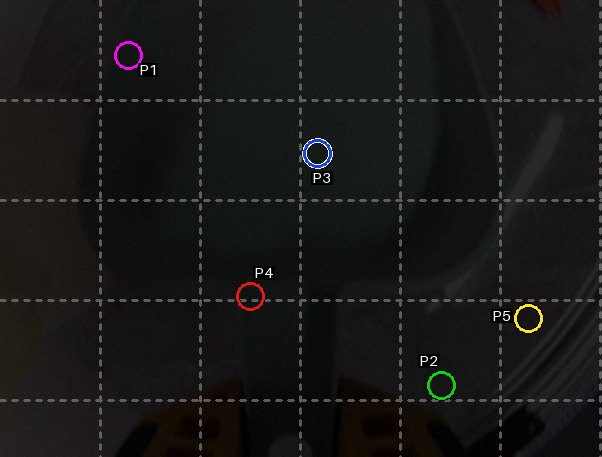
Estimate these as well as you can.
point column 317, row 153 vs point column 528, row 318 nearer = Point column 317, row 153.
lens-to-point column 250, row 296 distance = 76 mm.
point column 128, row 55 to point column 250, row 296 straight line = 108 mm.
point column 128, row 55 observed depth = 100 mm.
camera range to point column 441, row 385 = 232 mm.
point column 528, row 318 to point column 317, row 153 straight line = 229 mm.
